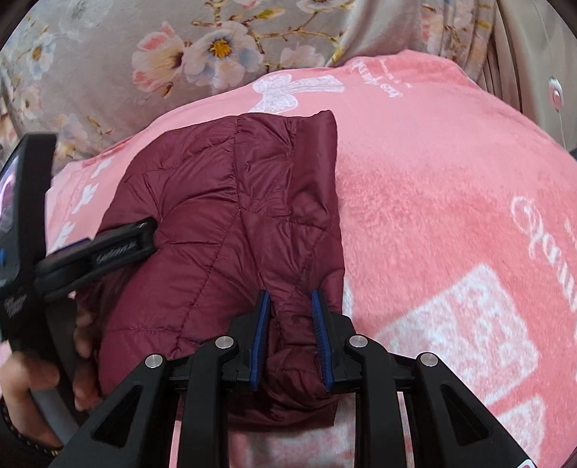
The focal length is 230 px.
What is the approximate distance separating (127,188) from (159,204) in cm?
6.2

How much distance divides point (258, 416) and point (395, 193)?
194 millimetres

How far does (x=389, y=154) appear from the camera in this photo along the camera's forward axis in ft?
0.768

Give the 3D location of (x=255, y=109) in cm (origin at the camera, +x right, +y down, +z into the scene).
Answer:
(-6.8, -25.9, 43.5)

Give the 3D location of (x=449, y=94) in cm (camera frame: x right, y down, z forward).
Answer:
(33.0, -29.2, 33.4)

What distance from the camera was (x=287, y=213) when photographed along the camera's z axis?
14.2cm

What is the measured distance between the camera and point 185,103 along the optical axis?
584 mm

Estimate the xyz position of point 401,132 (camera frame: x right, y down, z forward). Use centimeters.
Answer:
(14.8, -13.4, 26.2)

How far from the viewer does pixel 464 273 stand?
12.6 cm

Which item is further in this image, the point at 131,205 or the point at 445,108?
the point at 445,108

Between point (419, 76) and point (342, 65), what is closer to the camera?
point (419, 76)

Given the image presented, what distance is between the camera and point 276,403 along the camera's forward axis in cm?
8.8

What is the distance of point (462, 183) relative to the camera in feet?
0.584

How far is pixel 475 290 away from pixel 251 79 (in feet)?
2.325

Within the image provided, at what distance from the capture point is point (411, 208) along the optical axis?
6.82 inches

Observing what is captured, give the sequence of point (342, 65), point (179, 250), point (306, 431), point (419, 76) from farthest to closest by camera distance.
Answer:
point (342, 65)
point (419, 76)
point (179, 250)
point (306, 431)

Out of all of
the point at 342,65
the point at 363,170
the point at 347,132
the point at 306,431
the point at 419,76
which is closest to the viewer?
the point at 306,431

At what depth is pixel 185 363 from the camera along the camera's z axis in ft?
0.224

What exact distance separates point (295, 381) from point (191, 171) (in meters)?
0.164

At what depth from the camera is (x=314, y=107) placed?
14.62 inches

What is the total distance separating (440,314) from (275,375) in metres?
0.103

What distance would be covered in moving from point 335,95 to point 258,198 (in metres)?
0.357
